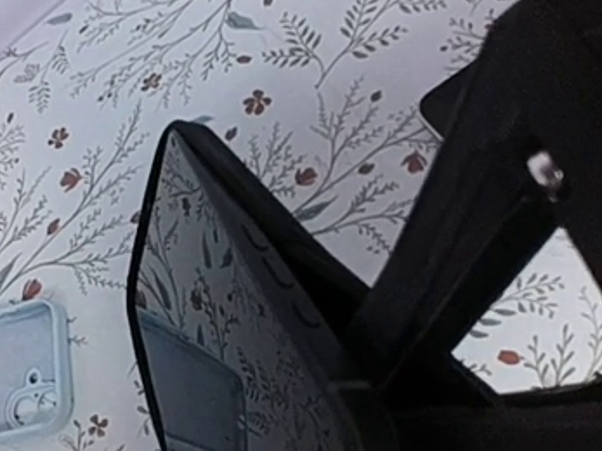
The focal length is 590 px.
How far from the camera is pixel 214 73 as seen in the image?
350mm

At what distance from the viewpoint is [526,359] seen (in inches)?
9.13

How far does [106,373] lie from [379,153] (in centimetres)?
17.8

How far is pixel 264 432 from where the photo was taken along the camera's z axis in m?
0.110

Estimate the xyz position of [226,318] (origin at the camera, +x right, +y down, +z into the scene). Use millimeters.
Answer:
(-16, 20, 123)

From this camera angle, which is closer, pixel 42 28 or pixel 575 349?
pixel 575 349

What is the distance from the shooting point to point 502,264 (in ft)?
0.307

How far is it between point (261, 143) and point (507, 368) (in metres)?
0.172

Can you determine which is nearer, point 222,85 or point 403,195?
point 403,195

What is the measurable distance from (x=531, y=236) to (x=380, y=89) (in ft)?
0.753

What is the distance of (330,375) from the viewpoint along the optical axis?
0.085 m

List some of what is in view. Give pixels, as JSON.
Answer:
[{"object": "phone", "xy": [242, 380]}]

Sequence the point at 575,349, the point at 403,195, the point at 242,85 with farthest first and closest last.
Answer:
the point at 242,85, the point at 403,195, the point at 575,349

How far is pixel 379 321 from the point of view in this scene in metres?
0.095

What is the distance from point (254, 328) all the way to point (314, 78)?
240 mm

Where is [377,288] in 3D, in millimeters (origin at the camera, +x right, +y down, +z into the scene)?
(12, 10, 95)

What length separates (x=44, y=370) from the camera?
29.3cm

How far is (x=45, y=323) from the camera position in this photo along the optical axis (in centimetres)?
30.5
